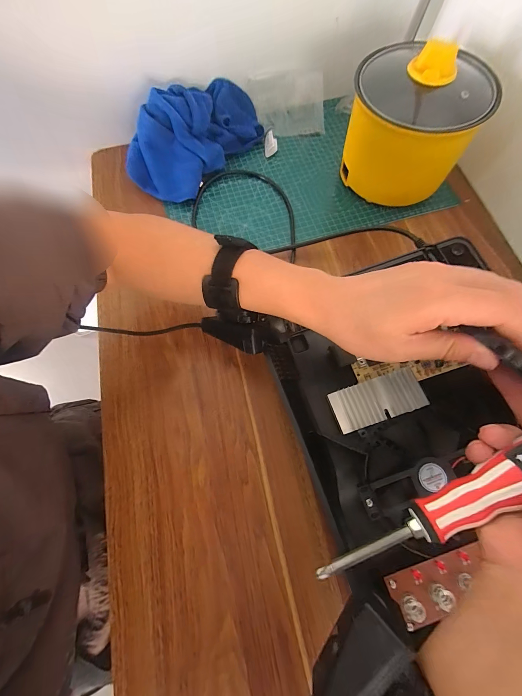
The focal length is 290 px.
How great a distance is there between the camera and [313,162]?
1.618 ft

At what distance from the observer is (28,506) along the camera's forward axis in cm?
21.5

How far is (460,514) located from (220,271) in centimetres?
24.6

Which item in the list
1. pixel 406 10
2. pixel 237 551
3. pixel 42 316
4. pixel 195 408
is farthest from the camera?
pixel 406 10

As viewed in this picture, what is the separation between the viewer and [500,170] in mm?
434

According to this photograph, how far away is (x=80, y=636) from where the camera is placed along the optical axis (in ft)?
1.073

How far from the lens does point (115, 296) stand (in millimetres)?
402

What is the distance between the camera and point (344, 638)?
0.537 feet

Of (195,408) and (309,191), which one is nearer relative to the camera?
(195,408)

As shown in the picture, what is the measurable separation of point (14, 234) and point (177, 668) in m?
0.393

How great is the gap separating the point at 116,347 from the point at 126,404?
78 mm

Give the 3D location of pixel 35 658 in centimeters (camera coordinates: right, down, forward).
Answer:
(-15.2, 20.9, 19.7)

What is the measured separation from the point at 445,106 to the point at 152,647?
71.7cm

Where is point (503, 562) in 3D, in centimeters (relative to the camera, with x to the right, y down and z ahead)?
(13.2, 11.7, 15.9)

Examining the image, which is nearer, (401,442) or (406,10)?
(401,442)

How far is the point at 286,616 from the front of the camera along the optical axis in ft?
0.923

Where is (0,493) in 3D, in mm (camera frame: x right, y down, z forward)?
(-181, 101, 203)

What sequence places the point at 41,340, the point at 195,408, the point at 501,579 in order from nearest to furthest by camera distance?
the point at 501,579
the point at 41,340
the point at 195,408

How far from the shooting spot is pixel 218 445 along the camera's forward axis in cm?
33.9

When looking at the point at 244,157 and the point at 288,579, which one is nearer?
the point at 288,579

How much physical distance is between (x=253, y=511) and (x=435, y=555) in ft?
0.561

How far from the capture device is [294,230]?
44.9cm

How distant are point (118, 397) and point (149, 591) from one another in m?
0.206
